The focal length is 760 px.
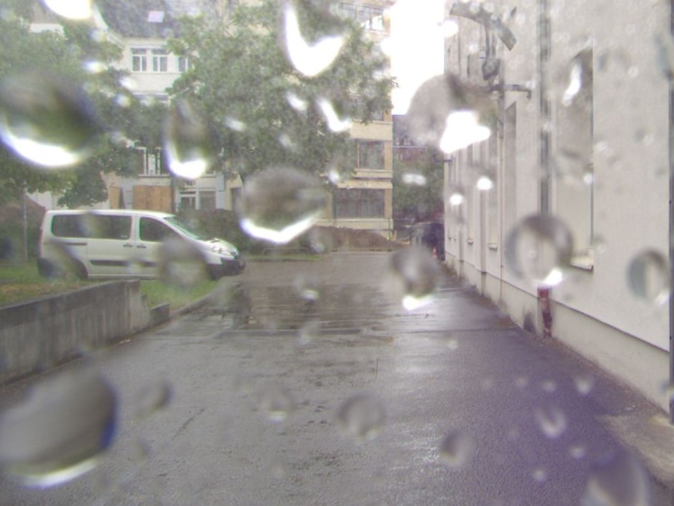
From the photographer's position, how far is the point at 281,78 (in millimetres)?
34266

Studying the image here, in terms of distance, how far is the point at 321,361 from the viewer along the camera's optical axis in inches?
349

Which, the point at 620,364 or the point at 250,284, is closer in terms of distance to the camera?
the point at 620,364

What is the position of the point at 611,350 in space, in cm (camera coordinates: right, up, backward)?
(271, -93, -722)

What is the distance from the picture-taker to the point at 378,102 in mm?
39508

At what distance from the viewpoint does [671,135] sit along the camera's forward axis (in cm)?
547

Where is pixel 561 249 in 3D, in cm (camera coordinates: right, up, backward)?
(285, 5, -938)

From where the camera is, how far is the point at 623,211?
21.8ft

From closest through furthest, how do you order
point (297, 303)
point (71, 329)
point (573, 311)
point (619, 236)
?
point (619, 236) → point (573, 311) → point (71, 329) → point (297, 303)

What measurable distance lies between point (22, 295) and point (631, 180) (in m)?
6.59

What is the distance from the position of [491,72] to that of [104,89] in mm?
5156

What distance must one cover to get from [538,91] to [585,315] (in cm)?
328

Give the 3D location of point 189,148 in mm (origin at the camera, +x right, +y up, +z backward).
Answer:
(-6594, 4670, -37037)

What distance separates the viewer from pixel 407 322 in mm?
12378

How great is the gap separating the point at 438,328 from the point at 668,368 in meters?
5.82

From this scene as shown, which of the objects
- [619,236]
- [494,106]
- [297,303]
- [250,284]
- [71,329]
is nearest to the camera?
[619,236]

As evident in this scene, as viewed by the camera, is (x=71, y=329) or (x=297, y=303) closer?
(x=71, y=329)

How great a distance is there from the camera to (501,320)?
12.0 metres

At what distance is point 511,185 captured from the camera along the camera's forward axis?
12640mm

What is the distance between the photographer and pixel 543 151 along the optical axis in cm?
981

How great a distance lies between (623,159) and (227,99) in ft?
128

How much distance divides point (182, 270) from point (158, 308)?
7.62 metres

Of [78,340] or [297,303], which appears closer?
[78,340]
